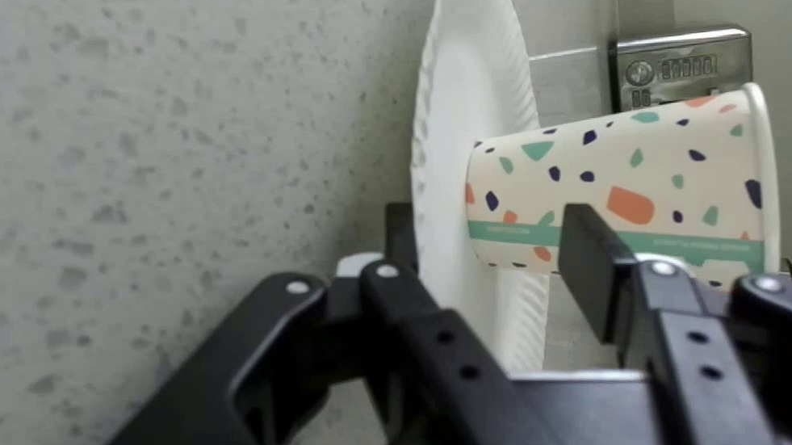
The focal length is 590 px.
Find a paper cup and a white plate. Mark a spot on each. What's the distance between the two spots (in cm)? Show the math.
Paper cup: pixel (575, 178), depth ≈ 20.9 cm
White plate: pixel (458, 112), depth ≈ 23.9 cm
Gap across the image ≈ 4.6 cm
Depth gap = 23.9 - 20.9 = 3.0 cm
Total distance = √(gap across the image² + depth gap²) = √(4.6² + 3.0²) = 5.5 cm
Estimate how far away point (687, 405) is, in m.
0.079
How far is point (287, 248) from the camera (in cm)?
13.8
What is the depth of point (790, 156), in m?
1.094
